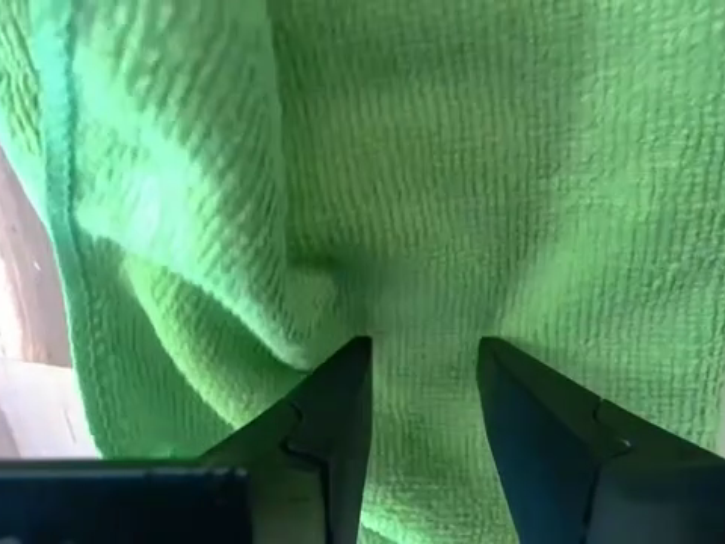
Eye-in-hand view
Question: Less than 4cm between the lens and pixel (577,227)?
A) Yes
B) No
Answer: B)

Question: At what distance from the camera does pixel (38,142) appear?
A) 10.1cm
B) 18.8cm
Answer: A)

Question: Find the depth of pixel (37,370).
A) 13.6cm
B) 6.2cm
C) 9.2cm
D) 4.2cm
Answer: A)

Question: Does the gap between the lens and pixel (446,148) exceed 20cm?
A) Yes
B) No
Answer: B)

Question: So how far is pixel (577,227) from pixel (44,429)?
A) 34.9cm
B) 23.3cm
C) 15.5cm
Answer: C)

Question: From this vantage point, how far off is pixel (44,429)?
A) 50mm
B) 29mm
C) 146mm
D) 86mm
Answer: C)

